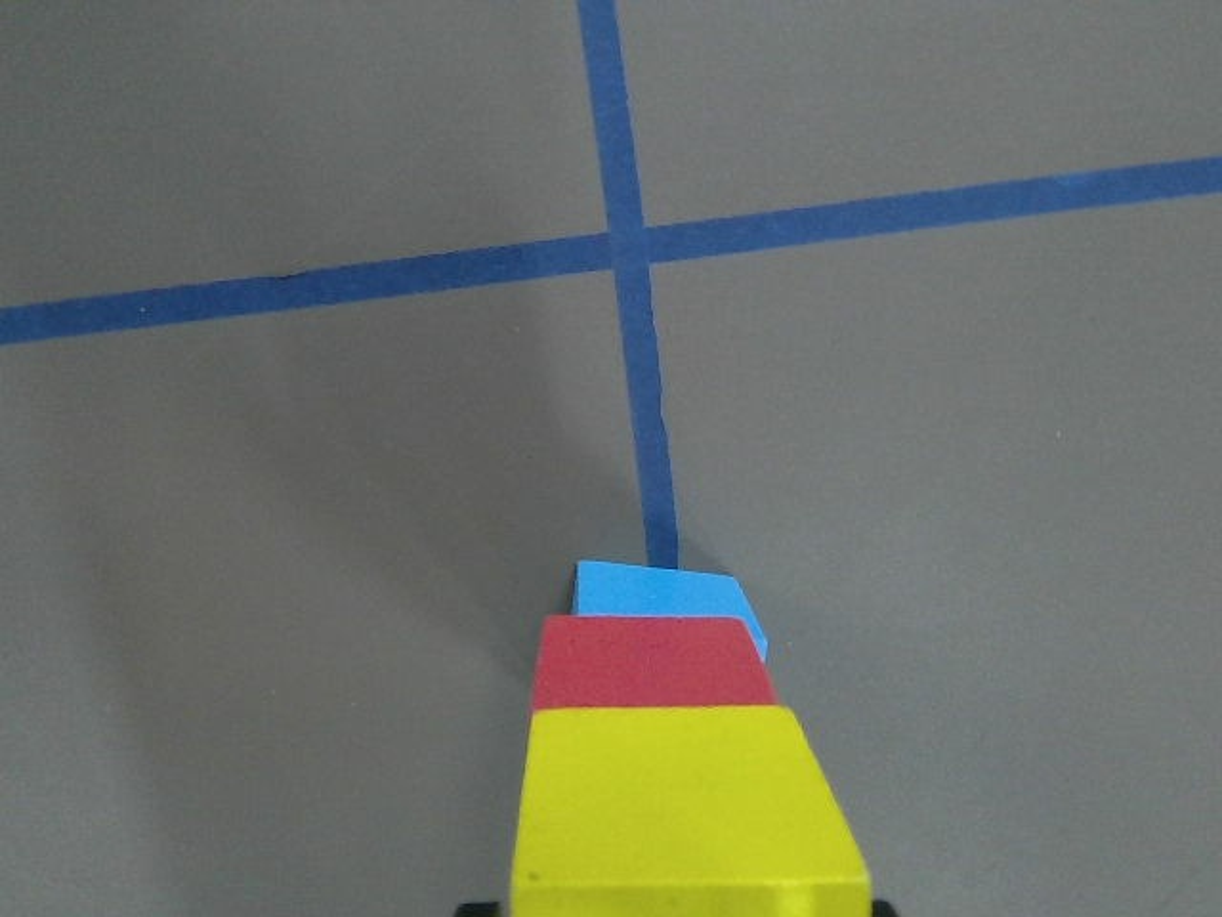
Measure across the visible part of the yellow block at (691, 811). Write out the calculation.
True size ≈ 4.9 cm
Edge pixels: (522, 811), (839, 811)
Size in the image = 839 − 522 = 317 px
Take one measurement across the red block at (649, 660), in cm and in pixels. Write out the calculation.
True size ≈ 4.9 cm
Edge pixels: (538, 663), (759, 658)
Size in the image = √((759 − 538)² + (663 − 658)²) = 221 px
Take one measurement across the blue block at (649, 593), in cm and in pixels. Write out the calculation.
True size ≈ 5.2 cm
Edge pixels: (577, 577), (757, 619)
Size in the image = √((757 − 577)² + (619 − 577)²) = 185 px
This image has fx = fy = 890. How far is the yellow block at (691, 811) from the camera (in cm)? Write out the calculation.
Depth = focal length × true size ÷ size in the image = 890 × 4.9 ÷ 317 = 13.8 cm
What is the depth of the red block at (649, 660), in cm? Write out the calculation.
Depth = focal length × true size ÷ size in the image = 890 × 4.9 ÷ 221 = 19.7 cm
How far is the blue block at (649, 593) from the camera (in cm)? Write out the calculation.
Depth = focal length × true size ÷ size in the image = 890 × 5.2 ÷ 185 = 25.0 cm
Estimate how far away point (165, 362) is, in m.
0.250
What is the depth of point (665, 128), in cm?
24.2
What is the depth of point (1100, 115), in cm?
24.5
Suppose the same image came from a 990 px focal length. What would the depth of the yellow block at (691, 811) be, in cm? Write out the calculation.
Depth = focal length × true size ÷ size in the image = 990 × 4.9 ÷ 317 = 15.3 cm
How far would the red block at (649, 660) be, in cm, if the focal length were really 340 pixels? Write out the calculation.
Depth = focal length × true size ÷ size in the image = 340 × 4.9 ÷ 221 = 7.5 cm
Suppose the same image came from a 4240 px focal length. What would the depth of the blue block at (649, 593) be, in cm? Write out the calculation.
Depth = focal length × true size ÷ size in the image = 4240 × 5.2 ÷ 185 = 119.2 cm
